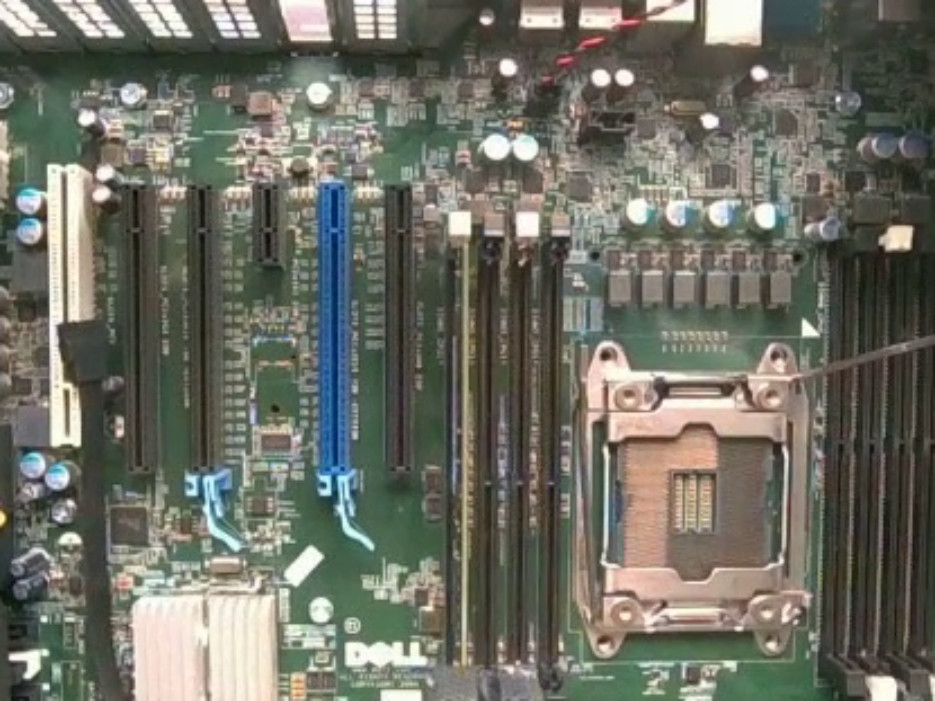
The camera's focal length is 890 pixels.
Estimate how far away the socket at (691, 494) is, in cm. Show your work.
Physical size ≈ 8.4 cm
Opposite edges: (689, 631), (693, 372)
Size in pixels = √((693 - 689)² + (631 - 372)²) = 259 px
Depth = focal length × physical size / size in pixels = 890 × 8.4 / 259 = 28.9 cm
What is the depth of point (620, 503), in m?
0.289
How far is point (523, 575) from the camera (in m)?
0.288
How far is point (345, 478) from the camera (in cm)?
27.5
